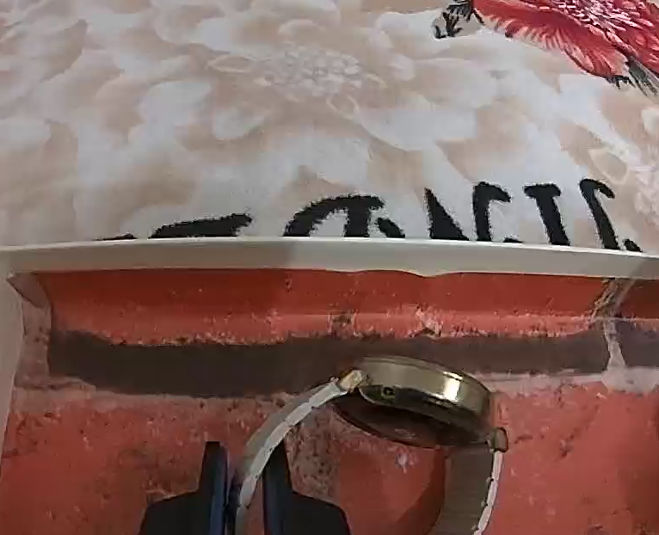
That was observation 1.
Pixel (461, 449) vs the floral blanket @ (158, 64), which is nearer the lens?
pixel (461, 449)
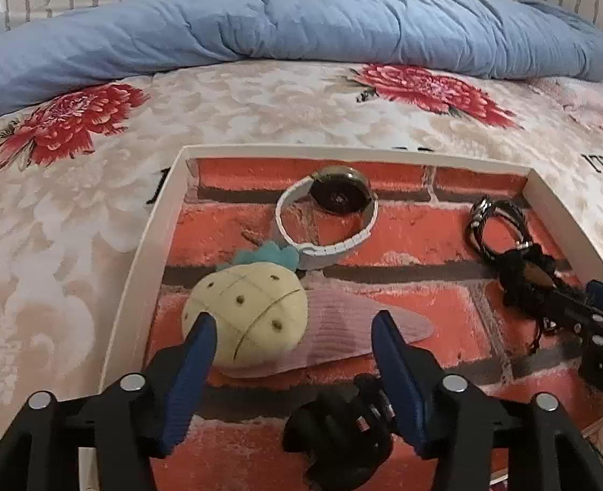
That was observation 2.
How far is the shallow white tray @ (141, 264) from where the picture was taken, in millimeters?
~168 mm
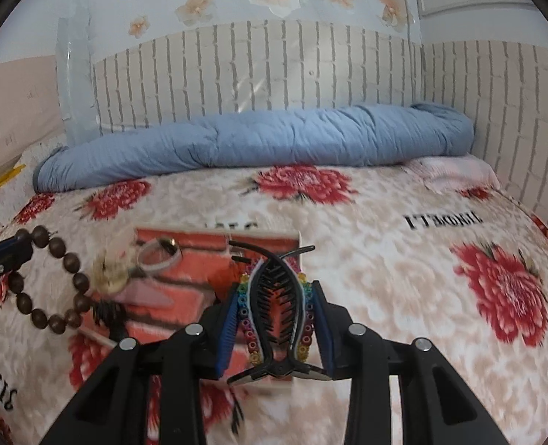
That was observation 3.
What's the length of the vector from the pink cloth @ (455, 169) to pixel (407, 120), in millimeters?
~242 mm
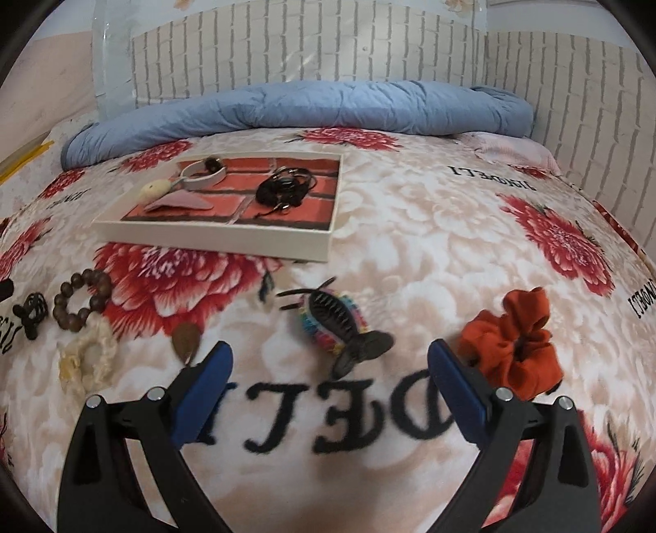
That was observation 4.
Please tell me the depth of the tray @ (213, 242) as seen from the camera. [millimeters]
~234 mm
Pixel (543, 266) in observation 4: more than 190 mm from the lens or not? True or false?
true
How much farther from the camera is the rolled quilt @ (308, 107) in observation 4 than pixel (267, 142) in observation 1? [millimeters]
442 mm
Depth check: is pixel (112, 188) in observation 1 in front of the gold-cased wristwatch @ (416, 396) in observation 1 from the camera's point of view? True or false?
false
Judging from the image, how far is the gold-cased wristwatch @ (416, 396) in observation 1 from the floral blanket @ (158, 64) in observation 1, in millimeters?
~222 mm
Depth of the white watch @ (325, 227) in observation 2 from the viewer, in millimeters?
~236 mm
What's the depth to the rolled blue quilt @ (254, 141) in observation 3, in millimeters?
~688 mm
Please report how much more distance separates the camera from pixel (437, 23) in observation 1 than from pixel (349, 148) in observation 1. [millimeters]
~86 mm
